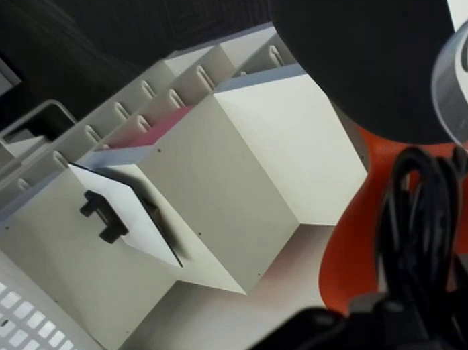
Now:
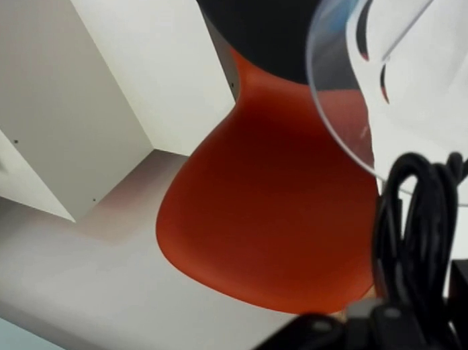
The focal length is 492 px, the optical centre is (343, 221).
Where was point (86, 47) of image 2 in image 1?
[242, 150]
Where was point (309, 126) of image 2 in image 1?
hidden
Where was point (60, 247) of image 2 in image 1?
[235, 318]
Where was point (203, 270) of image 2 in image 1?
hidden
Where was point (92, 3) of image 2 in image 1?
[245, 115]
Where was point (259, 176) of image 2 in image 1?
hidden
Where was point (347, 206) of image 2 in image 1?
out of view
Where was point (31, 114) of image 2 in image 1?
[208, 210]
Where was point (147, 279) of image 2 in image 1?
hidden
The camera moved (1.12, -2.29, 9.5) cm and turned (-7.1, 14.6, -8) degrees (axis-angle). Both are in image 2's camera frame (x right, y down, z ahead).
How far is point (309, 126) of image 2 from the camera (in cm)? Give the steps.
Same point in image 1: hidden, so can't triangulate
Depth ≈ 71.9 cm
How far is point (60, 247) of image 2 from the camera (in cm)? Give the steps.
Same point in image 1: (235, 318)
Lens distortion: small
With the camera's turn undone = (235, 318) rotated by (7.1, -14.6, 8) degrees = (86, 236)
Shift in x = 86 - 60 = 26 px
Pixels from centre = 86 - 343 = -257 px
Depth = (focal length × move right - pixels from centre × move ahead) / shift = (492 × 1.12 - (-257) × 9.5) / 26 = (551.04 - (-2441.5)) / 26 = 2992.54 / 26 = 115.1 cm
